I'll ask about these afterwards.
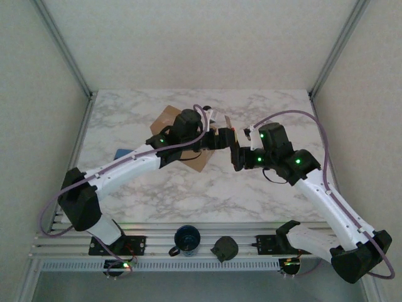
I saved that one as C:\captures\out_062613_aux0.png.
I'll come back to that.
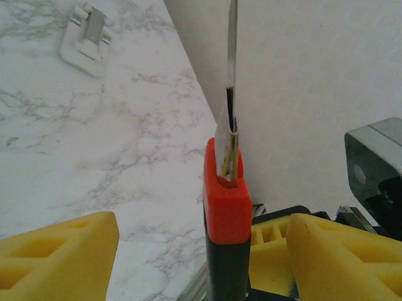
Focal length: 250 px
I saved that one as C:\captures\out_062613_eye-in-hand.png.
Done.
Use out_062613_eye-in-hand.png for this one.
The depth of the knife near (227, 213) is 0.068 metres.
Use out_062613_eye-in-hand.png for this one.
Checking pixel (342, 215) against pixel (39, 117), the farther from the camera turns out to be pixel (39, 117).
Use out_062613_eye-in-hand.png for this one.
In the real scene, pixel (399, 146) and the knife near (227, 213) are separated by 0.079 metres, point to point.
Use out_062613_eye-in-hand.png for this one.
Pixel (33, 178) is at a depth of 0.283 metres.
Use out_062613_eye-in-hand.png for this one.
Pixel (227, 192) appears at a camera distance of 0.068 metres.
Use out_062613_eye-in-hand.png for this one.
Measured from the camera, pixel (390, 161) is 0.093 metres away.
